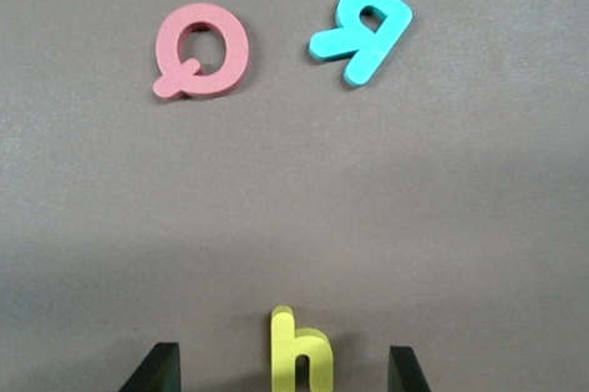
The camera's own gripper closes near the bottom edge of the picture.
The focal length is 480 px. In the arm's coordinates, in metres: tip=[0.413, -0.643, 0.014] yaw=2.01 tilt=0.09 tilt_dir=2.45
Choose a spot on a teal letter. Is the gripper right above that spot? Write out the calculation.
Teal letter: at (353, 39)
Spot straight below the gripper: (283, 362)
Error right in the picture ≈ 0.029 m
Error up in the picture ≈ 0.118 m
Picture right, in the arm's axes = (cos(yaw), sin(yaw)) = (cos(2.01), sin(2.01)) = (-0.425, 0.905)
Picture up, in the arm's axes = (-sin(yaw), cos(yaw)) = (-0.905, -0.425)
Move = error right × picture right + error up × picture up = 0.029 × (-0.425, 0.905) + 0.118 × (-0.905, -0.425) = (-0.119, -0.024) m
New position = tip + move = (0.413, -0.643) + (-0.119, -0.024) = (0.294, -0.667) m
Length of the move = √((-0.119)² + (-0.024)²) = 0.121 m
Lined up (within 0.02 m)? 0.121 ≥ 0.02, so no
